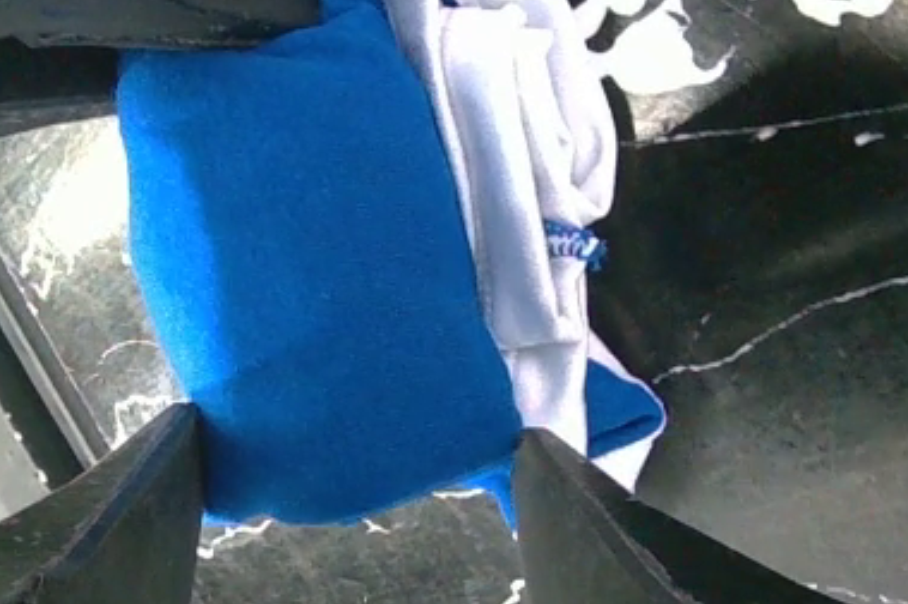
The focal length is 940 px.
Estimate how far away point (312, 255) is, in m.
0.138
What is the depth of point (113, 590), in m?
0.097
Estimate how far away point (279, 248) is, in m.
0.137
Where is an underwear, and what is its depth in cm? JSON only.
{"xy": [310, 269], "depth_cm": 13.7}
